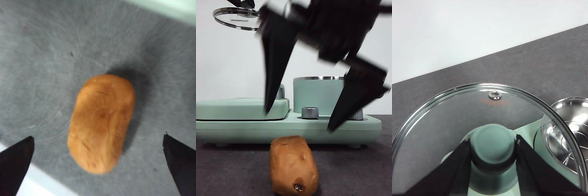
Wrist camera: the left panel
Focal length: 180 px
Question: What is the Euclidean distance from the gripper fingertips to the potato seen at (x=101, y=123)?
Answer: The gap from the gripper tips to the potato seen at (x=101, y=123) is around 24 mm.

